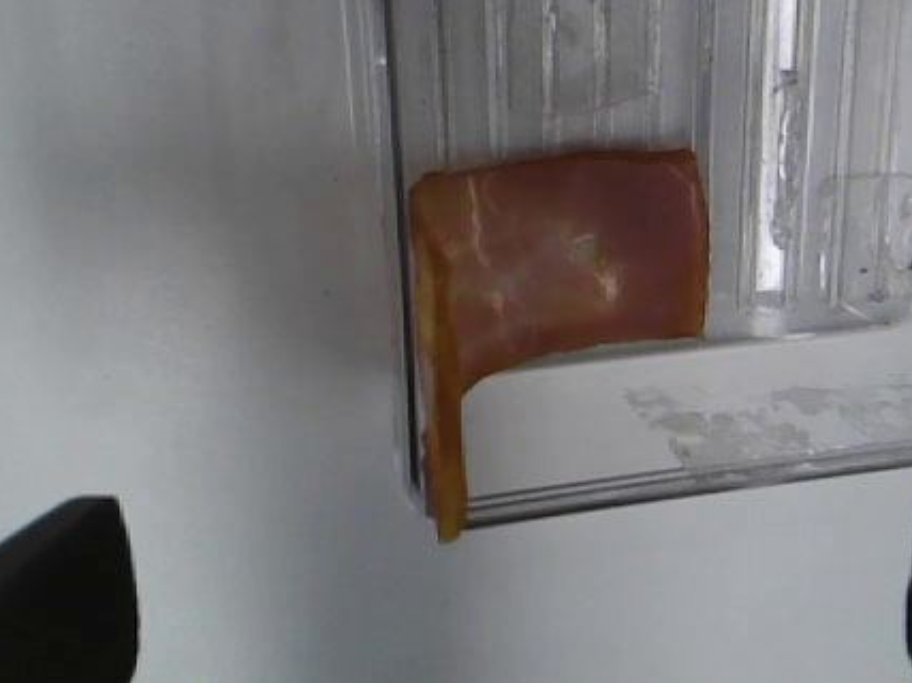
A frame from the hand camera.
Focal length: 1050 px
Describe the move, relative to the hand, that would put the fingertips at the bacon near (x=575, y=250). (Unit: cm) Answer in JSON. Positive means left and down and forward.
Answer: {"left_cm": -1.3, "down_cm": -0.3, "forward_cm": 10.2}
